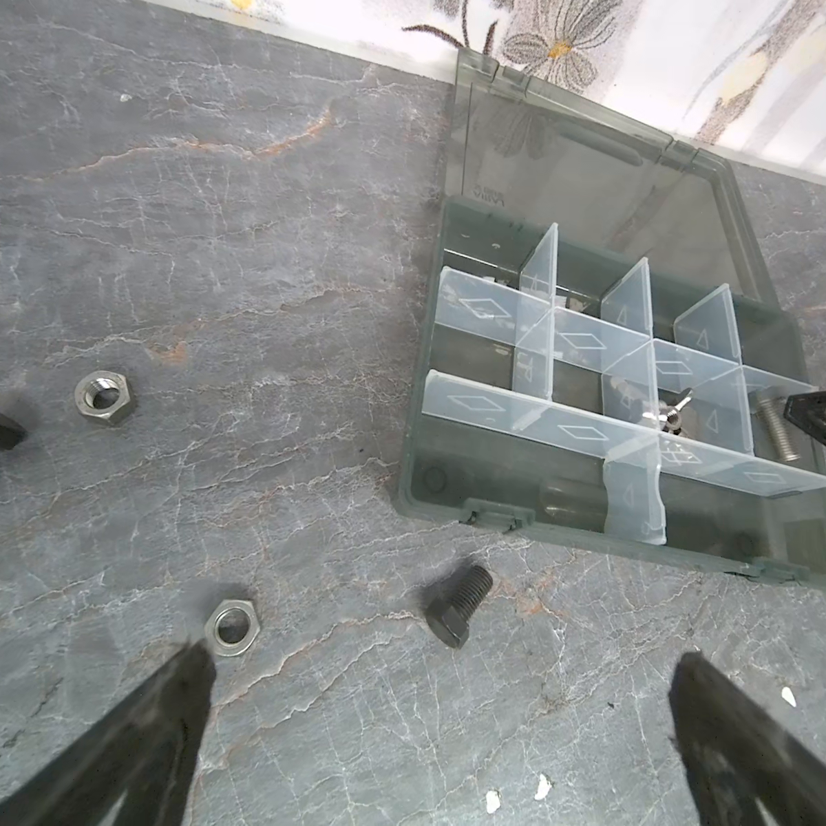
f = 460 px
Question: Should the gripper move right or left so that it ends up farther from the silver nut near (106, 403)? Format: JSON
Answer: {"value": "right"}

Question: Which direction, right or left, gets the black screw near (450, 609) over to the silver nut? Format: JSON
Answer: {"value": "left"}

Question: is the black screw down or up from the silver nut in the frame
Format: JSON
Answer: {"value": "down"}

